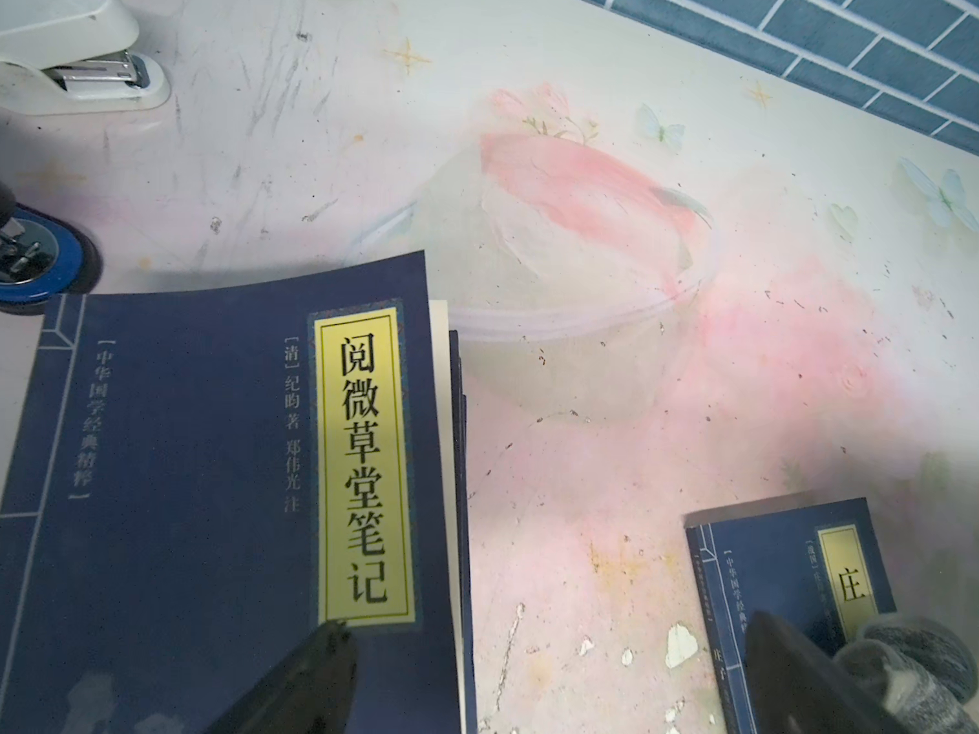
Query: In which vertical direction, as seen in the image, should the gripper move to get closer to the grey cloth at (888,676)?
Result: Down.
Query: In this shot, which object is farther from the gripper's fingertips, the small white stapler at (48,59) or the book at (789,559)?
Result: The small white stapler.
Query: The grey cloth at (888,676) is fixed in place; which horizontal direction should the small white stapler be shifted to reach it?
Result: Right.
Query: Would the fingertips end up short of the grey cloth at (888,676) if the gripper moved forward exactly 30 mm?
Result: Yes.
